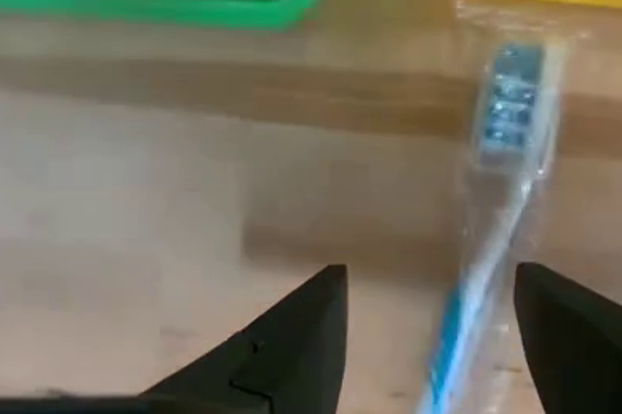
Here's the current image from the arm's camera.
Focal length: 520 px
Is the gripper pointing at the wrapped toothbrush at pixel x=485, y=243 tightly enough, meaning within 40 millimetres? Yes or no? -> Yes
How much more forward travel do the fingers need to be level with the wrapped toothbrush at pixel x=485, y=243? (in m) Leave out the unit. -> 0.039
